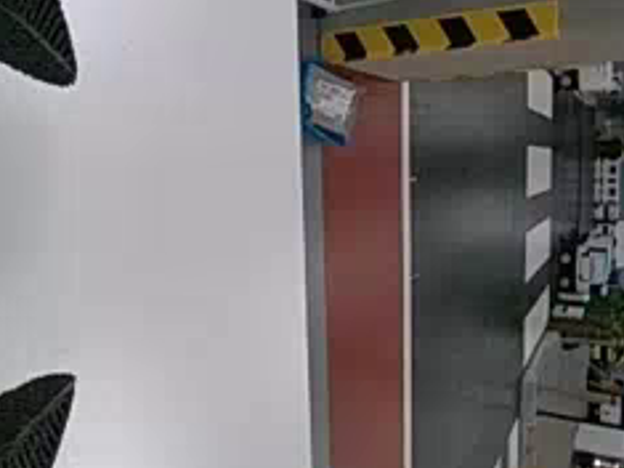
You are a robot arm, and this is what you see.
From where the picture was taken, the spot at pixel [394, 142] is about 2.84 meters away.
The camera sees the spot at pixel [431, 413] at a depth of 3.45 meters.
Subtracting the depth of the spot at pixel [134, 105] from that of the spot at pixel [354, 301] gives 2.22 meters.
The camera sees the spot at pixel [524, 453] at a depth of 6.22 meters.
